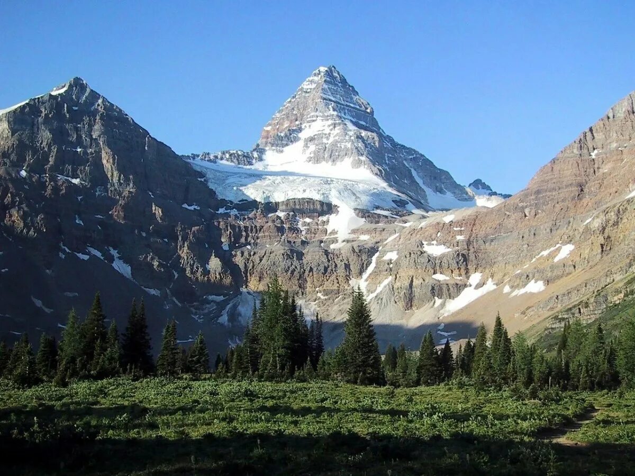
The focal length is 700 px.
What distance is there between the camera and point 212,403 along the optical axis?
33.0 meters

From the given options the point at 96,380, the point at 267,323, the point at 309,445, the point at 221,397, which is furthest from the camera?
the point at 267,323

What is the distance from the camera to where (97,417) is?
28.5 metres

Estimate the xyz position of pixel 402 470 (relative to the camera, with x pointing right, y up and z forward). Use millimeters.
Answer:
(2393, -6552, 19750)

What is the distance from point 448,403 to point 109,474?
22.1m

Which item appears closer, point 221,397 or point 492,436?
point 492,436

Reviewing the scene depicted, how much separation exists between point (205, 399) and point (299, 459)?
48.9 feet

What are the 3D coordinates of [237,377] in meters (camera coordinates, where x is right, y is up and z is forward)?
(-6.12, -10.65, 53.53)

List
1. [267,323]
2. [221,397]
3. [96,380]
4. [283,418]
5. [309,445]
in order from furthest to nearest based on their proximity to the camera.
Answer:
1. [267,323]
2. [96,380]
3. [221,397]
4. [283,418]
5. [309,445]

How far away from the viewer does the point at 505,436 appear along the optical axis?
2630cm

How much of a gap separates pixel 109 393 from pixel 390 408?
15.6 metres

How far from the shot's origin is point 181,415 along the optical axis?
29.2 m

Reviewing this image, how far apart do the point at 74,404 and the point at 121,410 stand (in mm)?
3831

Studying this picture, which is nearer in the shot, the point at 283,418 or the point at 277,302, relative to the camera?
the point at 283,418

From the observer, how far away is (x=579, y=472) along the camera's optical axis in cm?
1992

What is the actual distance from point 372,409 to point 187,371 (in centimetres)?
4593

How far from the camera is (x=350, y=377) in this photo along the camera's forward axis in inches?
2352

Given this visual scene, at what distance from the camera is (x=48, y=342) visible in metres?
76.8

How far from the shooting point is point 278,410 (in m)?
31.6

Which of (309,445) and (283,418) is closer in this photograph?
(309,445)

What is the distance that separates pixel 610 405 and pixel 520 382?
14123 mm

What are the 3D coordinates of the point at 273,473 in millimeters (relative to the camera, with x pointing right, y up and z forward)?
(-1226, -6542, 19453)

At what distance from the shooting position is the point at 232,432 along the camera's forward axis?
2516cm
